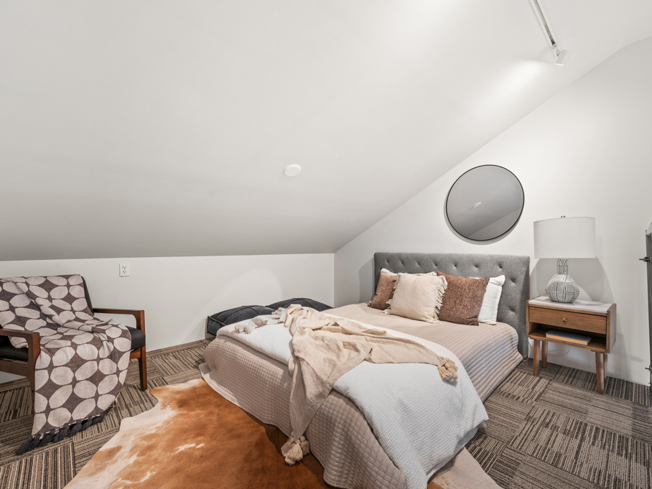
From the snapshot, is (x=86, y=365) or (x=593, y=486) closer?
(x=593, y=486)

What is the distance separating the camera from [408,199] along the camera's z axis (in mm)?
3887

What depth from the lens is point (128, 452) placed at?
5.84ft

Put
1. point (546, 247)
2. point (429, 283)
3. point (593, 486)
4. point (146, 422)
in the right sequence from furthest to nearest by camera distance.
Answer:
point (429, 283) → point (546, 247) → point (146, 422) → point (593, 486)

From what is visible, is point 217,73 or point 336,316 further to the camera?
point 336,316

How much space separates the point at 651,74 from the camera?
242 centimetres

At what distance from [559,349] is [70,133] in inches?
149

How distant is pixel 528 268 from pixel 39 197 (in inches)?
148

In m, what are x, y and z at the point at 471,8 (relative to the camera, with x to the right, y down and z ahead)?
(0.81, -1.31, 1.84)

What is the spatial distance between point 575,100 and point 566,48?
23.3 inches

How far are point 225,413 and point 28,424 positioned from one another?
1.17 metres

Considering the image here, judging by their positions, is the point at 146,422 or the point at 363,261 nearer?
the point at 146,422

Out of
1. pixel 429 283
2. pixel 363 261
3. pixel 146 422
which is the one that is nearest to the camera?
pixel 146 422

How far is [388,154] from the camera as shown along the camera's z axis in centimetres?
291

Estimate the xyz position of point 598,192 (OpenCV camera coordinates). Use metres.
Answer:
(2.20, -0.42, 2.64)

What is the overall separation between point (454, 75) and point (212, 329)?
3200 millimetres

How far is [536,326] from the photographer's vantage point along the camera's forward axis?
8.75 ft

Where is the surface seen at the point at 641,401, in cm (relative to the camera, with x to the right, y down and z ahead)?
(212, 106, 219)

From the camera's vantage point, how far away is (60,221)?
241 cm

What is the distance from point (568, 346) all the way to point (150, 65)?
3.55 m

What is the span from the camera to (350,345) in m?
2.00

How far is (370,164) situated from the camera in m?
2.97

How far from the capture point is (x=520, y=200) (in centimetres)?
304
